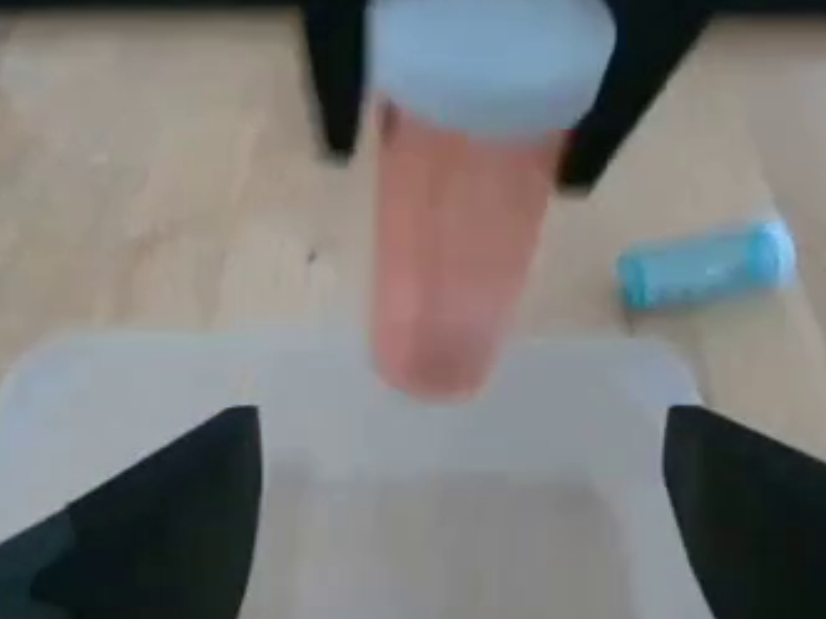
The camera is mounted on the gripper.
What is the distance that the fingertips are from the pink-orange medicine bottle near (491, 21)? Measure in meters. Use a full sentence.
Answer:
Measured from the fingertips, the pink-orange medicine bottle near (491, 21) is 0.055 m away.
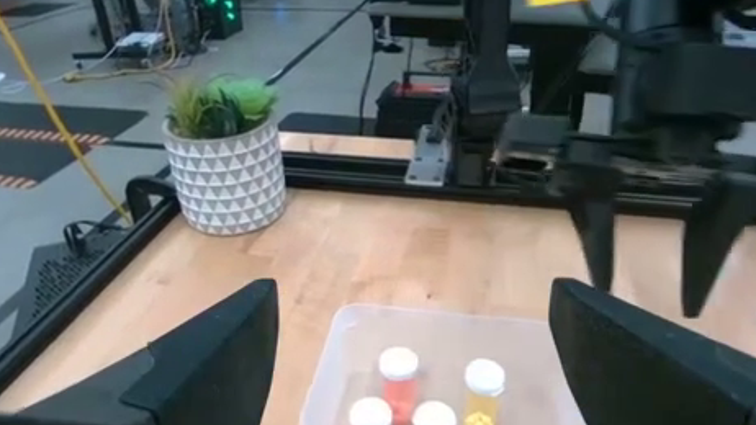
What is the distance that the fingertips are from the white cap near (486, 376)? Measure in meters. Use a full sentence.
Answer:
Measured from the fingertips, the white cap near (486, 376) is 0.278 m away.
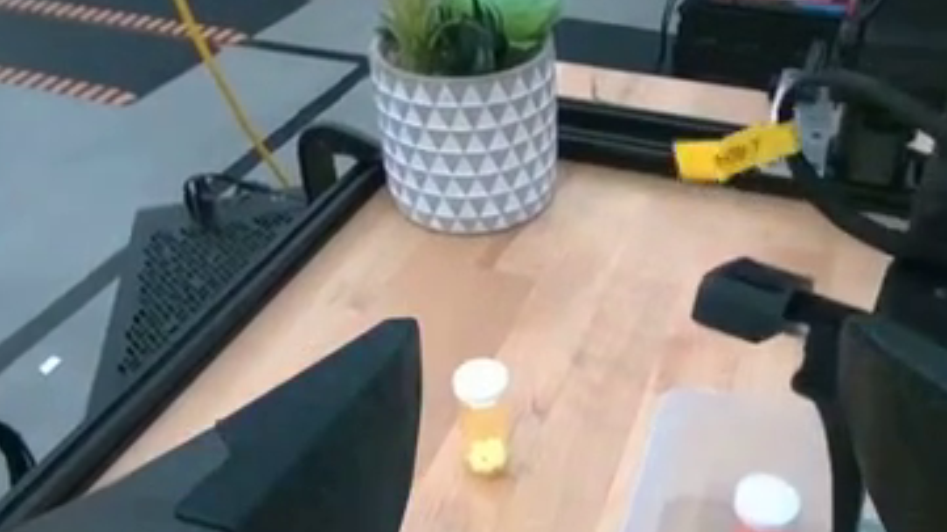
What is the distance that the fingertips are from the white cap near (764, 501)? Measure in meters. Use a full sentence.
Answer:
Measured from the fingertips, the white cap near (764, 501) is 0.272 m away.
